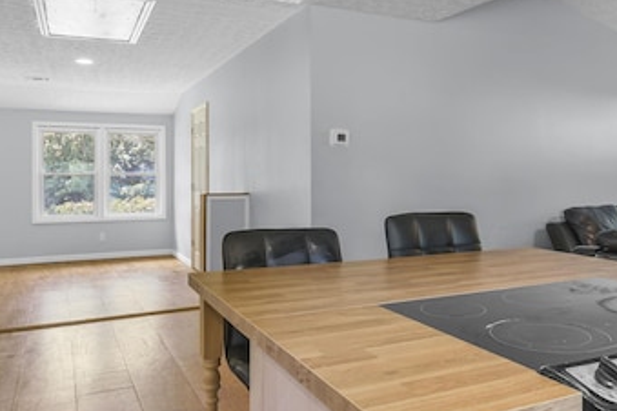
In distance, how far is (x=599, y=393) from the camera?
2.66 ft

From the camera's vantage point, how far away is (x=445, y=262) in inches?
83.8

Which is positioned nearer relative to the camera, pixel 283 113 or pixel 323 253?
pixel 323 253

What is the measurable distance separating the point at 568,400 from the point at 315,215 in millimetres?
3254

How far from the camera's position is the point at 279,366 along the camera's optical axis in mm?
1172

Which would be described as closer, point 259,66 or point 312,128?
point 312,128

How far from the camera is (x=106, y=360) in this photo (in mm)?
3835

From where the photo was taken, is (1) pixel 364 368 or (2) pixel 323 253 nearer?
(1) pixel 364 368

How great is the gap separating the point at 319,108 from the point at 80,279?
4219 mm

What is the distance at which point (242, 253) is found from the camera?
7.41 ft

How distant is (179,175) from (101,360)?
475 centimetres

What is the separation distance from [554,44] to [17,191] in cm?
692

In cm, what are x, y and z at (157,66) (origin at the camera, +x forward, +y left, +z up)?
(613, 153, 144)

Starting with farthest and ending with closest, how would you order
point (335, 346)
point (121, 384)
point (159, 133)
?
1. point (159, 133)
2. point (121, 384)
3. point (335, 346)

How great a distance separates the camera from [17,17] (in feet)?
14.4

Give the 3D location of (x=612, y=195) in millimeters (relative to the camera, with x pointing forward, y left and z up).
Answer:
(5459, -3028, 97)

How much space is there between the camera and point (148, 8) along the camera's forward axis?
13.3 ft

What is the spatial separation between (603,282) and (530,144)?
3506 millimetres

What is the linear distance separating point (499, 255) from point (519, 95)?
2962 millimetres

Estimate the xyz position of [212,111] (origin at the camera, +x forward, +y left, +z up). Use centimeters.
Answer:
(642, 102, 103)

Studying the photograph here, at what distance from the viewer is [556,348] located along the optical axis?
103 cm

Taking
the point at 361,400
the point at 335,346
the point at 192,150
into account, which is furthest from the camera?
the point at 192,150

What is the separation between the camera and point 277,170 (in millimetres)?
4563
